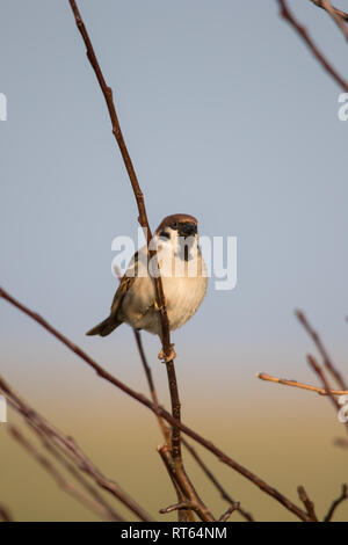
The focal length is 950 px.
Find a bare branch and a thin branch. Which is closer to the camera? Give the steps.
Bare branch: at (65, 481), depth ≈ 65.5 cm
Thin branch: at (183, 441), depth ≈ 78.1 cm
Compare the depths: 65.5 < 78.1
Answer: bare branch
